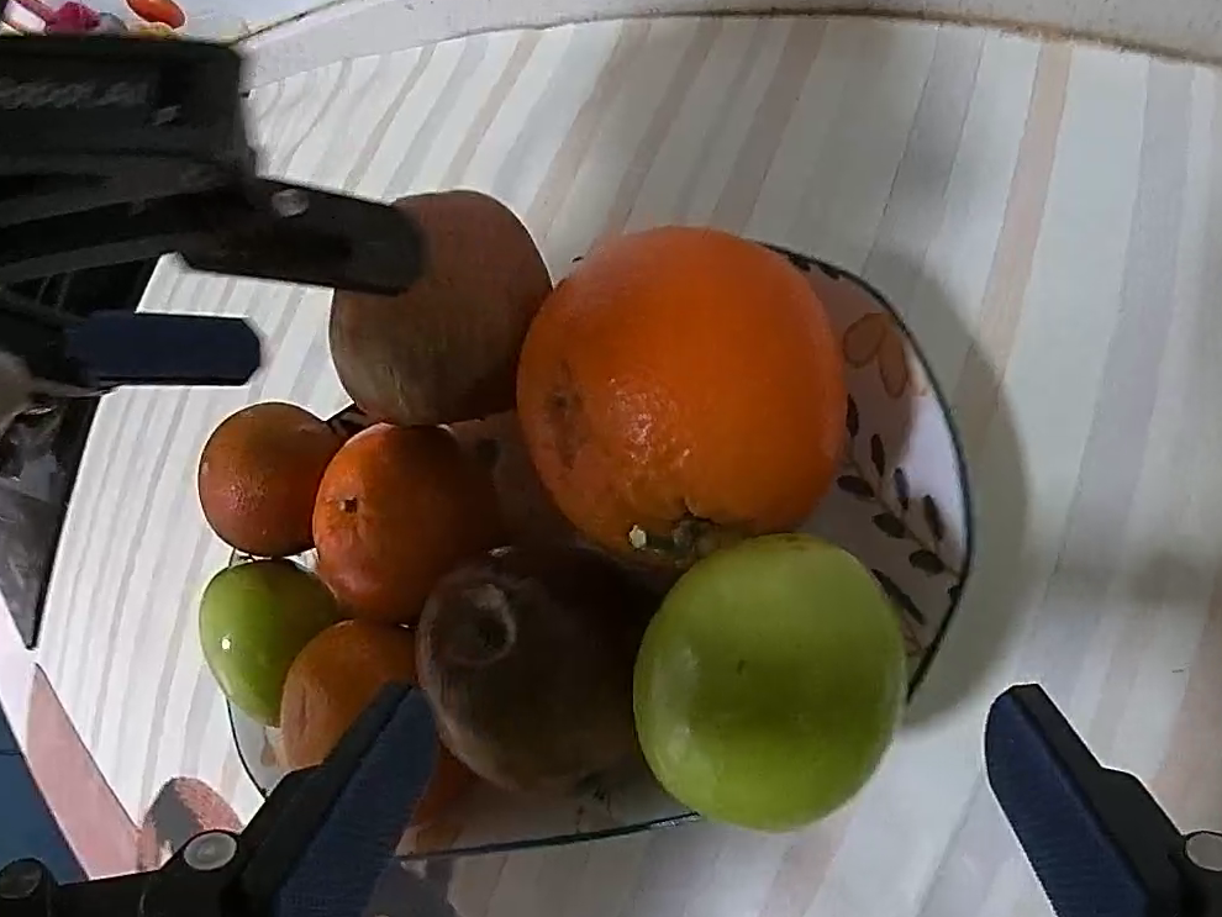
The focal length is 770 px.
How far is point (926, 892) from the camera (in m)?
0.17
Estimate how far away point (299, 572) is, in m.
0.23
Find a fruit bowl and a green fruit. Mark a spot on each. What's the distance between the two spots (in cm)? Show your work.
Fruit bowl: at (900, 506), depth ≈ 18.7 cm
Green fruit: at (770, 662), depth ≈ 13.3 cm
Difference in the image plane ≈ 4.5 cm
Depth difference = 18.7 - 13.3 = 5.4 cm
Distance = √(difference in the image plane² + depth difference²) = √(4.5² + 5.4²) = 7.0 cm
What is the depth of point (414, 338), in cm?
17.7
